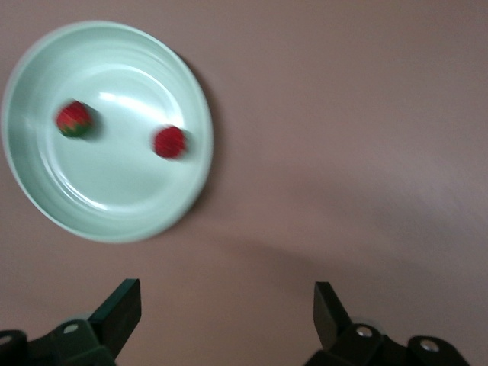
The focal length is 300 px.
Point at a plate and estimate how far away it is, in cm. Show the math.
Position in the image: (46, 207)
Edges: (27, 51), (186, 210)
Apparent size = √((186 - 27)² + (210 - 51)²) = 225 px
Real size ≈ 20.4 cm
Depth = focal length · real size / apparent size = 300 · 20.4 / 225 = 27.2 cm
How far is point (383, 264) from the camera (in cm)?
28.9
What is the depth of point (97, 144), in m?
0.294
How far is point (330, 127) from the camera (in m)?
0.276
